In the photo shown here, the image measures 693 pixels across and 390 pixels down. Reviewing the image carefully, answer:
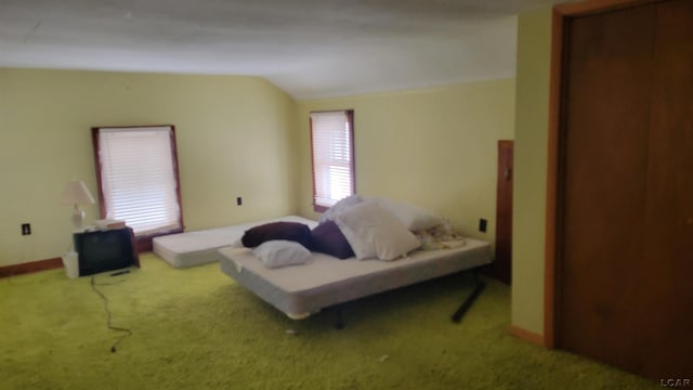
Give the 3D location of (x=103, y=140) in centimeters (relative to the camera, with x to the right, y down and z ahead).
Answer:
(-245, -55, 525)

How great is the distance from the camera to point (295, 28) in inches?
124

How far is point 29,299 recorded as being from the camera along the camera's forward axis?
13.8ft

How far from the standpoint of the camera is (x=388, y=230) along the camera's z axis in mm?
3957

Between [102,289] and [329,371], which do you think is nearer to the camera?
[329,371]

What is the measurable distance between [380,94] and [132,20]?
2.97 m

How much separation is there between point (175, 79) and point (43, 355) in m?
3.36

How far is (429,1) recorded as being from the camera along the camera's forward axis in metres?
2.54

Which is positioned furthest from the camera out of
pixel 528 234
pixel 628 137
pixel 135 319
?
pixel 135 319

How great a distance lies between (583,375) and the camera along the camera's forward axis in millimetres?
2789

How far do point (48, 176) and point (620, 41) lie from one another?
4918 mm

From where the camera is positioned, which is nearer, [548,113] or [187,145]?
[548,113]

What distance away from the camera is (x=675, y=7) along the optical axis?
7.88 ft

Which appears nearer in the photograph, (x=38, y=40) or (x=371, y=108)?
(x=38, y=40)

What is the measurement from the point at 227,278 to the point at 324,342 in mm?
1635

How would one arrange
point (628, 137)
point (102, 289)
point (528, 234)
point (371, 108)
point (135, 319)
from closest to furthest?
point (628, 137) → point (528, 234) → point (135, 319) → point (102, 289) → point (371, 108)

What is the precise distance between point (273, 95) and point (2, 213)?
10.2ft

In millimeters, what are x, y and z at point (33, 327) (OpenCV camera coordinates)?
(-2180, 923, 3629)

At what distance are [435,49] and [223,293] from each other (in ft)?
8.39

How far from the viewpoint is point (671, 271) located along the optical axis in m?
2.56

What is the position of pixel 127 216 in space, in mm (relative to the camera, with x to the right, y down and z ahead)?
(-2310, 222, 5496)

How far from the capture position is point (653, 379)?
8.87 ft

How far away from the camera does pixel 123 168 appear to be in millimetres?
5410
